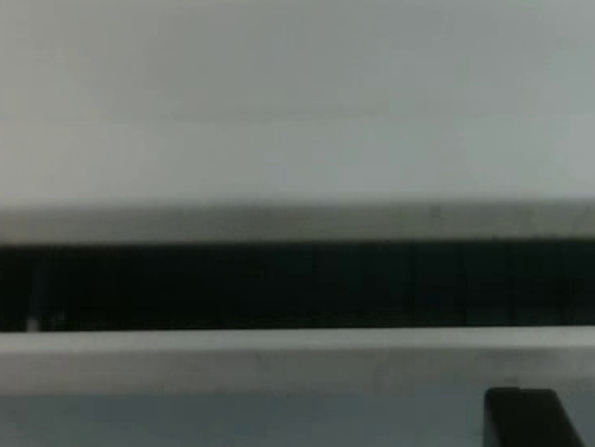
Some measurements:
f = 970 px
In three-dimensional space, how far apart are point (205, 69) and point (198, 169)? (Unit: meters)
roughly 0.023 meters
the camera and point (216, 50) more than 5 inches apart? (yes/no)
yes
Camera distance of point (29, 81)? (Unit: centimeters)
roughly 20.7 centimeters
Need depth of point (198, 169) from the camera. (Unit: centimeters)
roughly 19.4 centimeters
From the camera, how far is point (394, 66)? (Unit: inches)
roughly 7.9 inches
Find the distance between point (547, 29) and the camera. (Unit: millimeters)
roughly 200 millimeters
